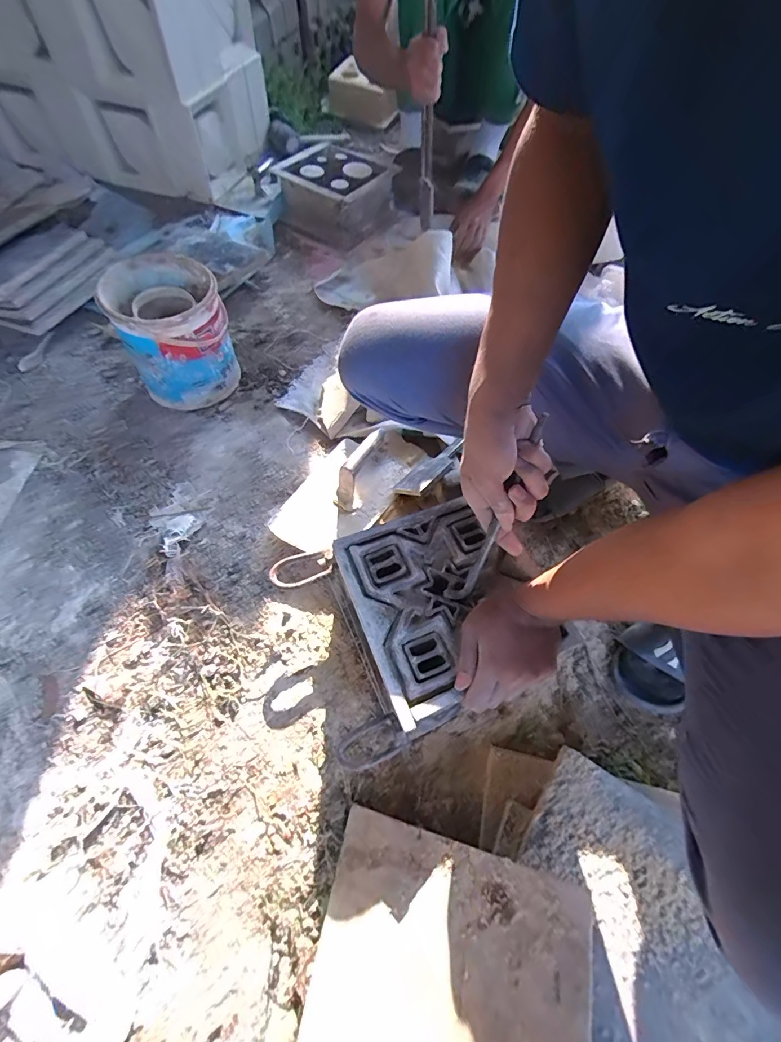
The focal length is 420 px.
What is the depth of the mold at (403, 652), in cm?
53.2
